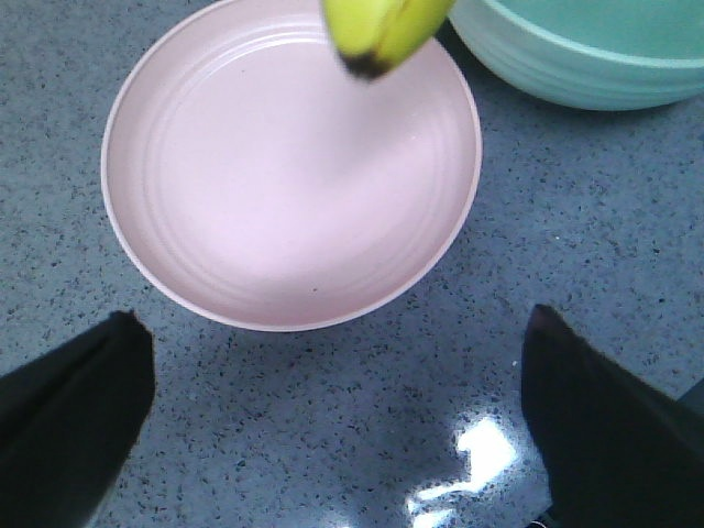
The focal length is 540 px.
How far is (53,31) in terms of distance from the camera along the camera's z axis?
1.135 feet

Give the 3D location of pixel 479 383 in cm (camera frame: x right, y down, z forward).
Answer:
(6.2, 7.0, 26.5)

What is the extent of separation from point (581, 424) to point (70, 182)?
1.008 feet

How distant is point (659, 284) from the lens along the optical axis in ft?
0.90

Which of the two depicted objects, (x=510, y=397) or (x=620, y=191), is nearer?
(x=510, y=397)

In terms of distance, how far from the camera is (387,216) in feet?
0.95

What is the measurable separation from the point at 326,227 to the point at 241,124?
0.262 ft

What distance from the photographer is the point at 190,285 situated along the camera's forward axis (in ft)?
0.89

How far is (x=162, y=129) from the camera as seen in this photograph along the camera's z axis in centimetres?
30.7

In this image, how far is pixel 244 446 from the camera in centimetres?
26.2

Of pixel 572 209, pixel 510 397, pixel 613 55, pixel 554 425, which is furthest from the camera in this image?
pixel 572 209

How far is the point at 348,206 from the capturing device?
11.53 inches

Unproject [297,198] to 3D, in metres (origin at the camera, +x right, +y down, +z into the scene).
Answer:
(-0.030, -0.023, 0.296)

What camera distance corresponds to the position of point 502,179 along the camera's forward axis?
0.975 feet

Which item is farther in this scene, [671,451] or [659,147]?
[659,147]

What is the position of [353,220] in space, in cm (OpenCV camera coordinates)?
(0.0, -1.0, 29.0)

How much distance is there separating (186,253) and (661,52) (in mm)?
280

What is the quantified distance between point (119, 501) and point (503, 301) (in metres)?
0.21

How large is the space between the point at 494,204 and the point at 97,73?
25.1 cm

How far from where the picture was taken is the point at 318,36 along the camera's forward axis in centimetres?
32.0

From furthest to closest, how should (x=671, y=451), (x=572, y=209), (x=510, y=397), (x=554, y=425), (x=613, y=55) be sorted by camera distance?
(x=572, y=209), (x=510, y=397), (x=613, y=55), (x=554, y=425), (x=671, y=451)

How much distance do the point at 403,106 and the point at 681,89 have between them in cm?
13.5

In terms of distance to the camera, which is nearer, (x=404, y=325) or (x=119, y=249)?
(x=404, y=325)
